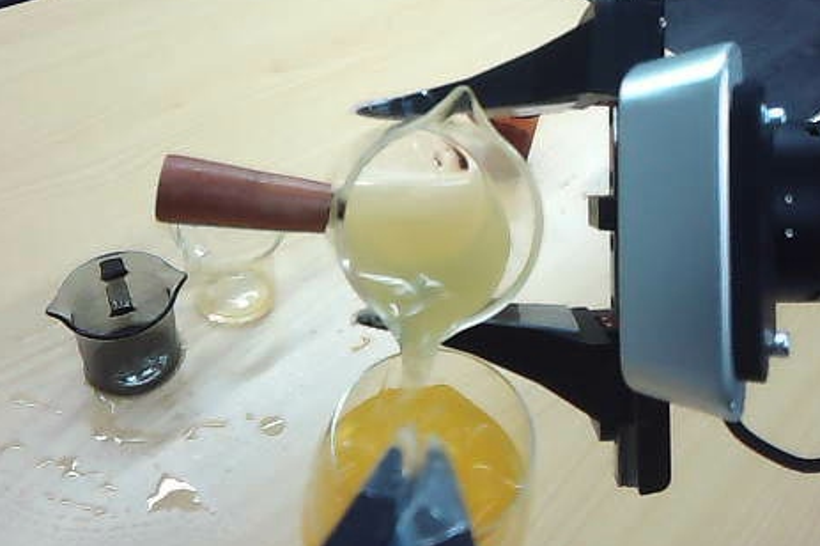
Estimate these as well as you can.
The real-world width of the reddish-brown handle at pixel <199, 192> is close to 1.6 centimetres.
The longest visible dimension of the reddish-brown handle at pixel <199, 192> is 4.5 centimetres.
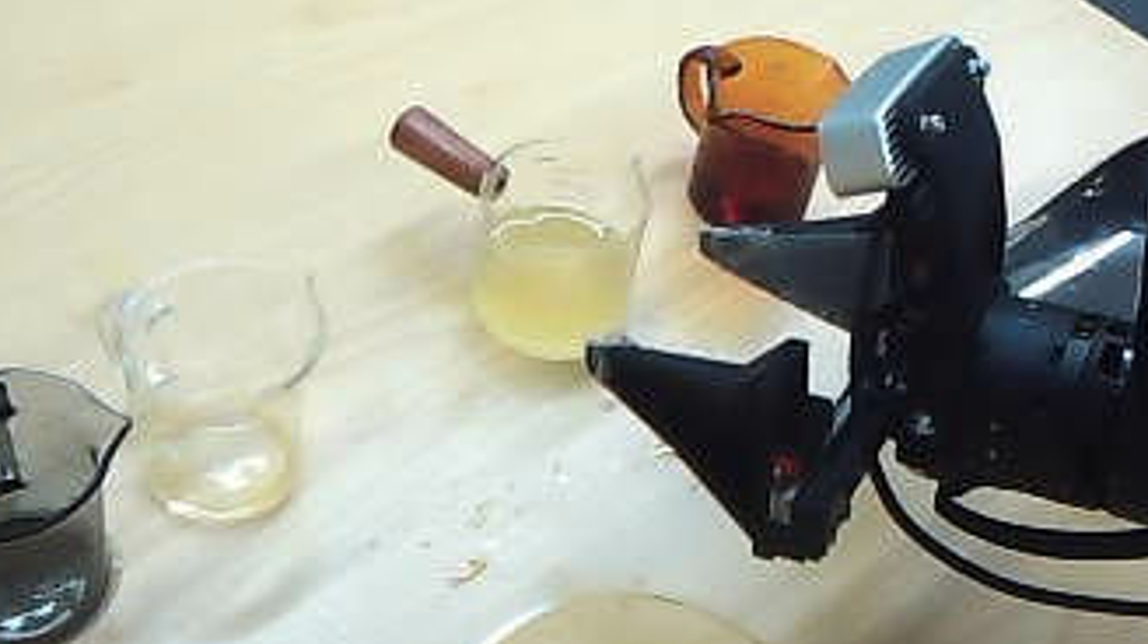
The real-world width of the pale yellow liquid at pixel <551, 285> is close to 5.6 centimetres.
